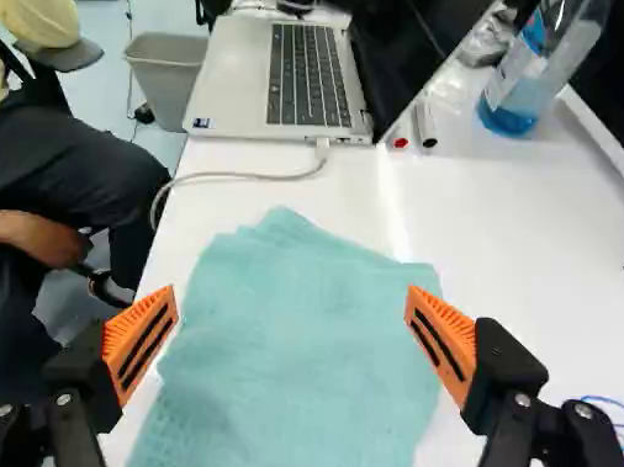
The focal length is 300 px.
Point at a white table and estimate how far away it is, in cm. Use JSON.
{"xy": [497, 231], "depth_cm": 29.3}
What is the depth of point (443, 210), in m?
0.305
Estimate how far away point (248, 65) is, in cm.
41.8
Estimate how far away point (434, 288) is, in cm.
22.9
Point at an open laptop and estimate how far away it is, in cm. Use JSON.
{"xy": [281, 74], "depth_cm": 41.0}
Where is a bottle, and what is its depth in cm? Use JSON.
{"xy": [553, 44], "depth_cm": 30.2}
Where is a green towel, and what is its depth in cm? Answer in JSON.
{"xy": [294, 378], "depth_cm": 17.9}
